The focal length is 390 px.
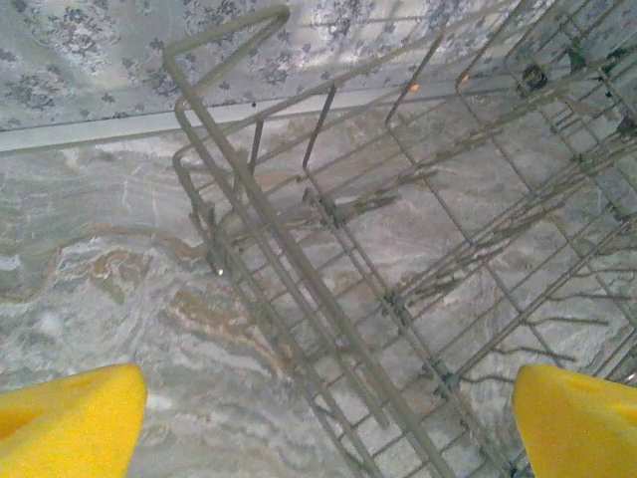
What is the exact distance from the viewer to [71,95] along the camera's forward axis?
1.206 feet

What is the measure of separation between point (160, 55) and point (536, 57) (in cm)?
49.8

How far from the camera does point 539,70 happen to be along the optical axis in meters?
0.547

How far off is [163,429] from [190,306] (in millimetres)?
105

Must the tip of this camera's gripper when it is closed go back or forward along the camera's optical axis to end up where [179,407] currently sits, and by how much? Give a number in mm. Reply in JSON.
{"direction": "forward", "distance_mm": 241}

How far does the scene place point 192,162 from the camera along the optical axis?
0.402 m

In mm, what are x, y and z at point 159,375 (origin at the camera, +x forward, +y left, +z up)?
(338, 143, -119)

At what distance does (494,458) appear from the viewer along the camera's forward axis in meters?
0.375

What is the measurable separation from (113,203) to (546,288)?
1.555 ft

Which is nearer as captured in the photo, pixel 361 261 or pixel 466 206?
pixel 361 261

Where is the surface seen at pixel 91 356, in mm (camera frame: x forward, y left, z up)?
(332, 199, -100)

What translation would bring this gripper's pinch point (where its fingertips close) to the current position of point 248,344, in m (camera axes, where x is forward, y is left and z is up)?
(0.269, 0.071, -0.062)

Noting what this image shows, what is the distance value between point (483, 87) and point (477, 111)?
42 millimetres

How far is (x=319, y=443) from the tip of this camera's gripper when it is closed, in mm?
297

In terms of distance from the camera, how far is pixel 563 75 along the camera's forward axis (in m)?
0.578

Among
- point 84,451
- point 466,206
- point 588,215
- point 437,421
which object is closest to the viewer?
point 84,451

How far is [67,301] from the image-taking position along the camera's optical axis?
0.340m

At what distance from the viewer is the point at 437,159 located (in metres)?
0.463

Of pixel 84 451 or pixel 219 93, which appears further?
pixel 219 93

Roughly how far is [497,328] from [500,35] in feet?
1.149

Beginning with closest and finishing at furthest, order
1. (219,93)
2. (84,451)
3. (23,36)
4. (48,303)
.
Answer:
(84,451), (23,36), (48,303), (219,93)

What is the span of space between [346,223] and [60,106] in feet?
1.007

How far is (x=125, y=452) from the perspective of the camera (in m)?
0.086

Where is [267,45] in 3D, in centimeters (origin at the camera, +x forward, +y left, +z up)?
(38.6, 5.6, 19.3)

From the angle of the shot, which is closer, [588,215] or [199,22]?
[199,22]

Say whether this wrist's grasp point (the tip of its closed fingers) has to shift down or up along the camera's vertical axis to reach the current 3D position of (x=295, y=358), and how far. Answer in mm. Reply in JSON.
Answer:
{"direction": "down", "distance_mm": 76}

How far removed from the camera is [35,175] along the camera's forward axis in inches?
14.37
